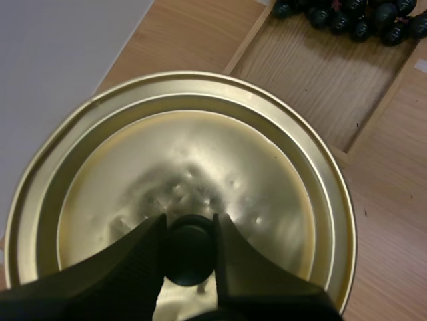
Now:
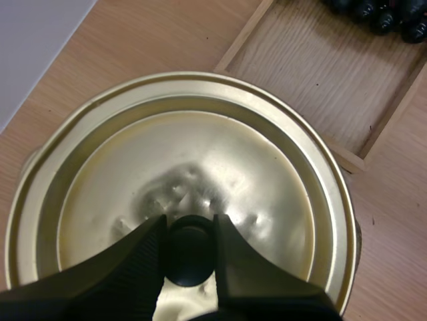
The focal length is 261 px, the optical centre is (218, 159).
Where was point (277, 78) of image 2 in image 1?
[269, 87]
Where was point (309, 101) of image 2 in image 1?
[298, 105]
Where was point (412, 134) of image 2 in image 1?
[403, 129]
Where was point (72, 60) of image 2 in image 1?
[110, 86]
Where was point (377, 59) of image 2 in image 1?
[363, 63]
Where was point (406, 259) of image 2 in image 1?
[402, 249]
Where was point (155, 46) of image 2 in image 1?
[171, 70]
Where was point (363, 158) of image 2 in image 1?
[348, 152]
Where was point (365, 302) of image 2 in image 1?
[361, 290]
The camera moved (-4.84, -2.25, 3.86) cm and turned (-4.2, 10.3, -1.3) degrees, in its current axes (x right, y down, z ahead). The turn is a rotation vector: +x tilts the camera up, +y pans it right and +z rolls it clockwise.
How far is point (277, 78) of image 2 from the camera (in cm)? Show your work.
In image 1: (269, 87)
Lens distortion: small
With the camera's turn undone = (269, 87) rotated by (4.2, -10.3, 1.3) degrees = (224, 68)
Shift in x = 224 − 277 = -53 px
Pixels from centre = 224 − 218 = 6 px
Depth = (focal length × move right − pixels from centre × move ahead) ÷ shift = (261 × (-4.84) − 6 × 3.86) ÷ (-53) = (-1263.24 − 23.16) ÷ (-53) = -1286.4 ÷ (-53) = 24.3 cm
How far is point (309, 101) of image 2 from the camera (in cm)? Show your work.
In image 1: (298, 105)
Lens distortion: small
With the camera's turn undone = (298, 105) rotated by (4.2, -10.3, 1.3) degrees = (251, 88)
Shift in x = 251 − 309 = -58 px
Pixels from centre = 251 − 218 = 33 px
Depth = (focal length × move right − pixels from centre × move ahead) ÷ shift = (261 × (-4.84) − 33 × 3.86) ÷ (-58) = (-1263.24 − 127.38) ÷ (-58) = -1390.62 ÷ (-58) = 24.0 cm
